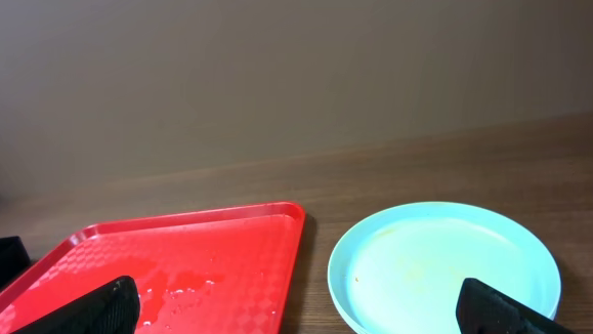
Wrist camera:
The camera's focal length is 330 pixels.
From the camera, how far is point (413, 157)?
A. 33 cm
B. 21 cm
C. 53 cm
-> C. 53 cm
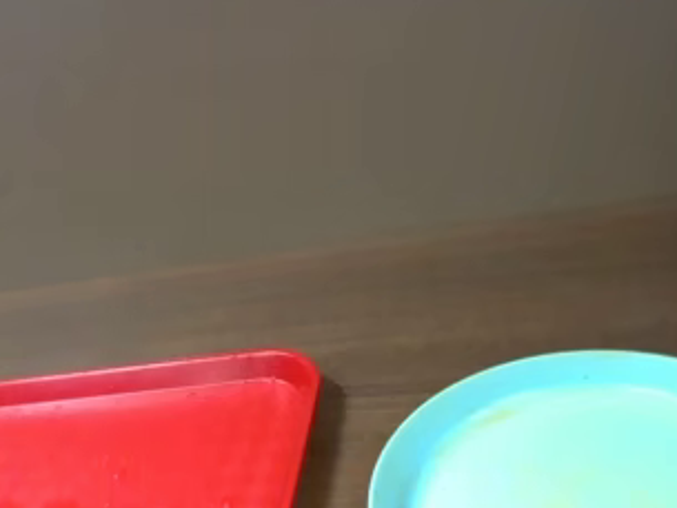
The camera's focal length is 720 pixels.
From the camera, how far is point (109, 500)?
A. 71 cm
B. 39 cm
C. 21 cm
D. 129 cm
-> B. 39 cm
